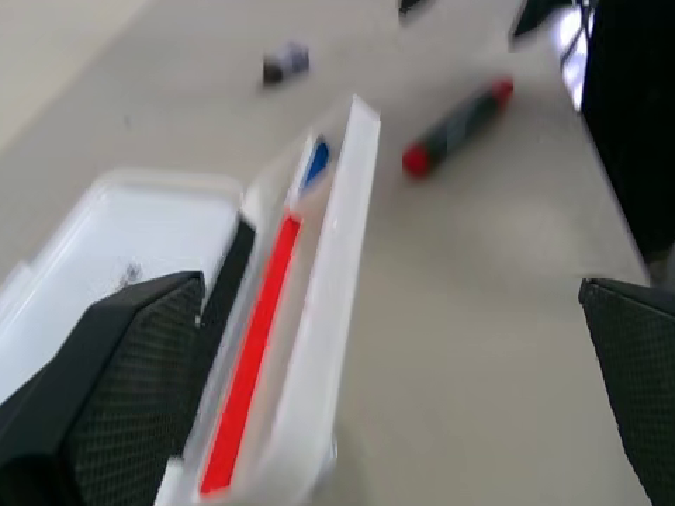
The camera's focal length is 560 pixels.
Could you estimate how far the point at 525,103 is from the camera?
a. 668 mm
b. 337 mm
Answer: b
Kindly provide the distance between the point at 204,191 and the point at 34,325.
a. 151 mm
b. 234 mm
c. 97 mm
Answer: c
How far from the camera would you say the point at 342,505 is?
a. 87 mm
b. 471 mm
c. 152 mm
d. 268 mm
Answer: c
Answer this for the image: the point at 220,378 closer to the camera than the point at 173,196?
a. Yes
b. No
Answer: a
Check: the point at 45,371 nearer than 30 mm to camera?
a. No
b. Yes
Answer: a
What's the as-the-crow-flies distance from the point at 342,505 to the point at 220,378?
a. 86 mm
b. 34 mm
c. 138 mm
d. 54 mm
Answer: d
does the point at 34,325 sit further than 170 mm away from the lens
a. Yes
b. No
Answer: a
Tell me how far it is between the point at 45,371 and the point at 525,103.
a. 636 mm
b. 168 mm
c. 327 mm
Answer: c
